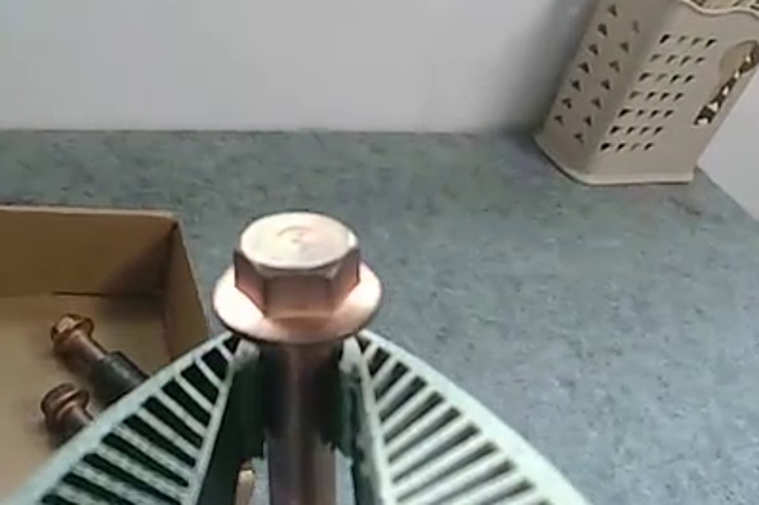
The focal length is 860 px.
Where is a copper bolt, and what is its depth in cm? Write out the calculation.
Pixel: (63, 406)
Opposite edges: (47, 423), (86, 394)
Apparent span = sqrt((86 - 47)^2 + (423 - 394)^2) = 49 px
Real span: about 1.9 cm
Depth = focal length * real span / apparent span = 860 * 1.9 / 49 = 33.3 cm
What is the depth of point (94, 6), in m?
0.49
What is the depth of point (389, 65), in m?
0.61
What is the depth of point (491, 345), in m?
0.48
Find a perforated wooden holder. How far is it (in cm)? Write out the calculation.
Pixel: (660, 67)
Opposite edges: (614, 181), (694, 6)
Apparent span = sqrt((694 - 614)^2 + (181 - 6)^2) = 192 px
Real span: about 15.0 cm
Depth = focal length * real span / apparent span = 860 * 15.0 / 192 = 67.2 cm
